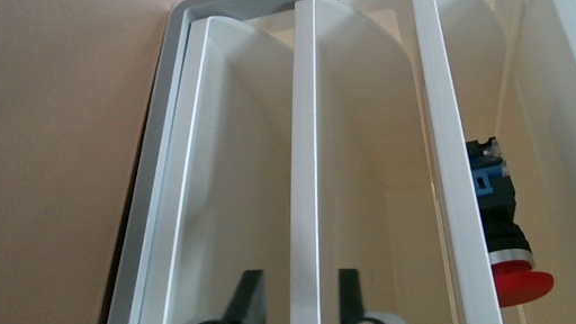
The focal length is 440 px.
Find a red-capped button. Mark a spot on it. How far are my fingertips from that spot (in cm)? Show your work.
Where the fingertips would meet: pixel (302, 294), depth ≈ 16.4 cm
Red-capped button: pixel (505, 243), depth ≈ 19.6 cm
Forward = object depth - fingertip depth = 19.6 - 16.4 = 3.2 cm
Right of the fingertips ≈ 9.0 cm
Down from the fingertips ≈ -1.1 cm
Total distance = √(forward² + right² + down²) = √(3.2² + 9.0² + (-1.1)²) = 9.6 cm
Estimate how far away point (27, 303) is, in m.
0.152
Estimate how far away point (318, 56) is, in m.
0.256
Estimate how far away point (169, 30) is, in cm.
26.2
